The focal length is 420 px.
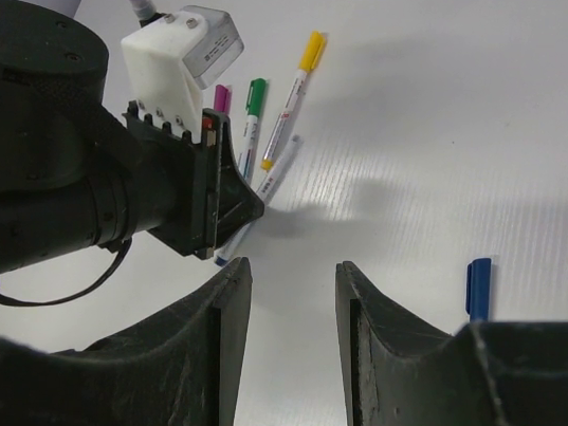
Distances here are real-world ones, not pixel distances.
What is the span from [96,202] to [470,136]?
249mm

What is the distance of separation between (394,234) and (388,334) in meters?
0.230

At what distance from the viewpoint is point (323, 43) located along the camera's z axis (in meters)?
0.397

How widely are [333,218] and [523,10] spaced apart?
0.214m

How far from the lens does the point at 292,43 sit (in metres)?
0.418

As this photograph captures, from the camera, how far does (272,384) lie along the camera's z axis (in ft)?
1.036

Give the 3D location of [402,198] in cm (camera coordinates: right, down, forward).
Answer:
(8.9, -1.1, 30.7)

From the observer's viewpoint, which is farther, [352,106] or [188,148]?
[352,106]

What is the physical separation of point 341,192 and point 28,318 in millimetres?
412

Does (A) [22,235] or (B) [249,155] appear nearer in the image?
(A) [22,235]

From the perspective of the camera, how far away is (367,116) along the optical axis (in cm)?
34.5

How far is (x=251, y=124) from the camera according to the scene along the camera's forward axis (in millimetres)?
402

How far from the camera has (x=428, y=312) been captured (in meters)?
0.273

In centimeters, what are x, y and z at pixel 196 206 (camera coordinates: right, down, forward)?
(-5.6, -0.4, 27.2)

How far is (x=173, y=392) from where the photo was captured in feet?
0.238

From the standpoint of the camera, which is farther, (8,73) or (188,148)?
(188,148)

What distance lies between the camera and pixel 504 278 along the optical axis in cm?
25.5

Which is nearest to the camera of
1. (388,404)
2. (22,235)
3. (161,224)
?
(388,404)

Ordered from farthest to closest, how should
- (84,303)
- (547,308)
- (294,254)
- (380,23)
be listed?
(84,303) → (380,23) → (294,254) → (547,308)

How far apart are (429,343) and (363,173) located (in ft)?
0.870

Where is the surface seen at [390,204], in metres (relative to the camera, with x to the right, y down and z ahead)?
(0.081, -0.006, 0.311)

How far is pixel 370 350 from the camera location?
85mm

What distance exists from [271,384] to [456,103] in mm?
256
